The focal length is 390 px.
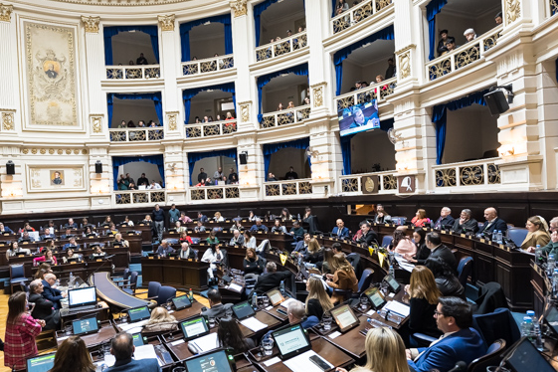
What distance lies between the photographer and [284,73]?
1705cm

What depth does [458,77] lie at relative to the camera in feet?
35.0

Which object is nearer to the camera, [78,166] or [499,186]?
[499,186]

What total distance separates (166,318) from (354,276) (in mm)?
2772

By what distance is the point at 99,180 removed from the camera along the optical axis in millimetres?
17515

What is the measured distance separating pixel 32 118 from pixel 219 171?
28.9 ft

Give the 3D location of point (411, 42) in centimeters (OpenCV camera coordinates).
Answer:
(373, -415, 1226)

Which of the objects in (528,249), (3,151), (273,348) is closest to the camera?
(273,348)

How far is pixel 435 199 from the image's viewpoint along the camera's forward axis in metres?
11.0

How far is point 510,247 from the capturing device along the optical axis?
6405 mm

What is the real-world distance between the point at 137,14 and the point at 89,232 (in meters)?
11.0

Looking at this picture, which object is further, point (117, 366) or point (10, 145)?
point (10, 145)

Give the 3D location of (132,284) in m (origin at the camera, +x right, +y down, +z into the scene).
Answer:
(-3.44, 2.32, 8.56)

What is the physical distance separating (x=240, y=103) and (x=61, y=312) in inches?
517

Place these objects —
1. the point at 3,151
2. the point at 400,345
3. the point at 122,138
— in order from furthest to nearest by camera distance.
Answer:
the point at 122,138 → the point at 3,151 → the point at 400,345

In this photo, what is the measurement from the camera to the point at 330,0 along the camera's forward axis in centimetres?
1557

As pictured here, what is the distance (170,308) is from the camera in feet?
19.1

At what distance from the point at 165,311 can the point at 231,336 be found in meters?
1.55

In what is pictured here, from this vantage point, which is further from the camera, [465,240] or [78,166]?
[78,166]

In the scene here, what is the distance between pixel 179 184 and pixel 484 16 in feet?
43.3

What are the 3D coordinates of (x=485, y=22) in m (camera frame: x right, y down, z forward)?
(6.63, -5.32, 14.20)

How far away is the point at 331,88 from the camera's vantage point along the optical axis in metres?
15.3

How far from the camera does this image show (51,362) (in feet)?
11.0
